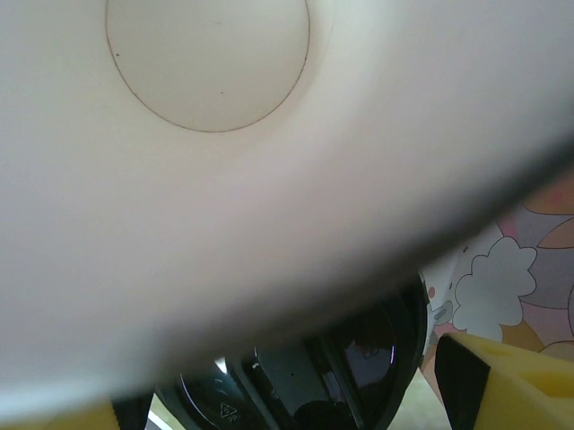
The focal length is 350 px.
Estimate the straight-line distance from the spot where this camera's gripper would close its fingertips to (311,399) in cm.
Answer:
2.0

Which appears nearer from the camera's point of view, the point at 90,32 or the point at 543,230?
the point at 90,32

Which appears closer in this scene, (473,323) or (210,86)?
(210,86)

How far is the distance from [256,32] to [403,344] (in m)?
0.102

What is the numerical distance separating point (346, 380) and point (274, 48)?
10.1 cm

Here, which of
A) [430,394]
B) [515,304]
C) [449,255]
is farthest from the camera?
[430,394]

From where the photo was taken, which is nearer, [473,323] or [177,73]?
[177,73]

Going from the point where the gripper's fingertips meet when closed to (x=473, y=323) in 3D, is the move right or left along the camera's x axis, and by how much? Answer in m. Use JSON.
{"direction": "right", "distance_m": 0.074}

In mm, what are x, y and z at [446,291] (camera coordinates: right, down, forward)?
(75, 36, 166)

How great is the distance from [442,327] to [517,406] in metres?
0.105

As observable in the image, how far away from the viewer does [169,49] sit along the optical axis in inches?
4.15

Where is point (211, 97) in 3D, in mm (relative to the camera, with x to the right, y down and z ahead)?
(-25, -37, 109)

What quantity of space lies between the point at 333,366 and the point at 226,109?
0.278 feet

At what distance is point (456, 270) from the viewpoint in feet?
0.538

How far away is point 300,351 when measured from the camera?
0.099 meters

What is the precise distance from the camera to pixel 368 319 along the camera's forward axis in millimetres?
101

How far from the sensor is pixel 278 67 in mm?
107

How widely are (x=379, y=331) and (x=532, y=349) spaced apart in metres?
0.055

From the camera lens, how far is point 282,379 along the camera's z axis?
0.100 m

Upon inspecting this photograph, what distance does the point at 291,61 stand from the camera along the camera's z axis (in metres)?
0.107

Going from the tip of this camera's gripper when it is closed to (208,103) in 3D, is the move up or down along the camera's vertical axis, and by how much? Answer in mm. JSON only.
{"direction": "up", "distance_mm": 72}

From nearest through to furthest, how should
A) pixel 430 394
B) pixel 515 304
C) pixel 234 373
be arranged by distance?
1. pixel 234 373
2. pixel 515 304
3. pixel 430 394

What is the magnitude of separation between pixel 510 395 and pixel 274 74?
0.099 metres

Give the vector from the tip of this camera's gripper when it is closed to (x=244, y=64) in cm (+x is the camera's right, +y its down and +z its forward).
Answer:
(-1.6, -8.3, 1.3)

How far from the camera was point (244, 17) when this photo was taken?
103 mm

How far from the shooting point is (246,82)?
0.108 meters

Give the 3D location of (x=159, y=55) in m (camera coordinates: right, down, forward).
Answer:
(-0.040, -0.049, 0.106)
